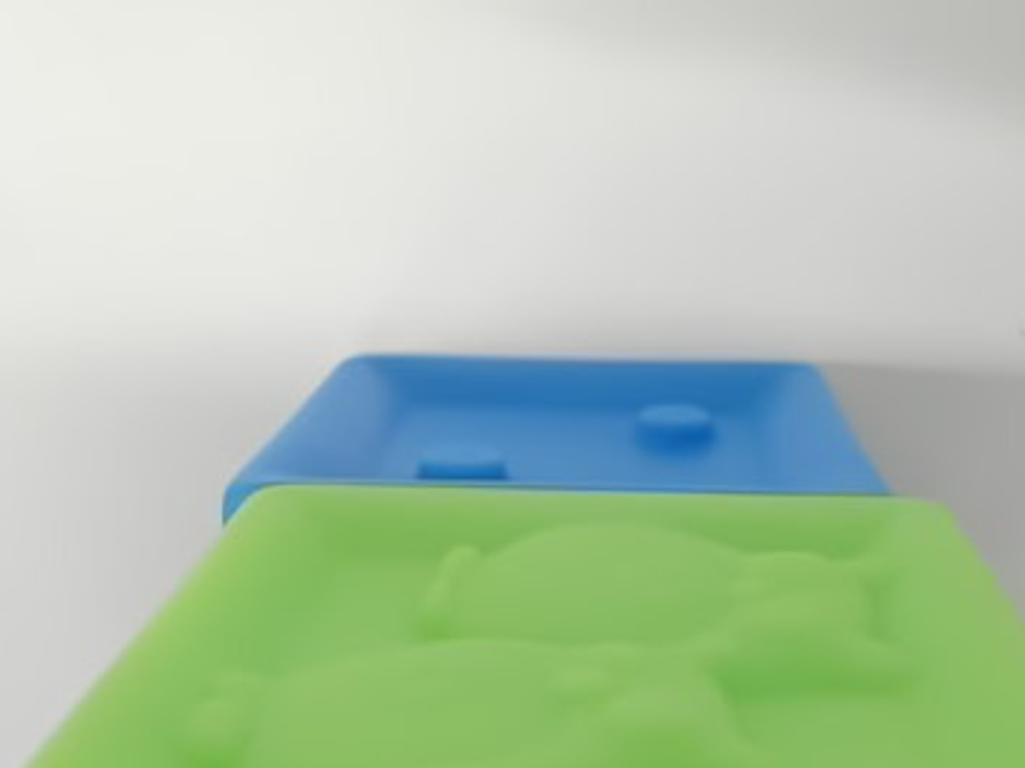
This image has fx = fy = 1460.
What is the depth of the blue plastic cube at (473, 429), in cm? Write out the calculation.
Physical size ≈ 5.6 cm
Endpoints: (275, 438), (840, 415)
Apparent size = √((840 − 275)² + (438 − 415)²) = 565 px
Distance = focal length × physical size / apparent size = 1460 × 5.6 / 565 = 14.5 cm
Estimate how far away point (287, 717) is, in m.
0.08
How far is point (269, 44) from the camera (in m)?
0.16
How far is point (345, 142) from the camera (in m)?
0.16
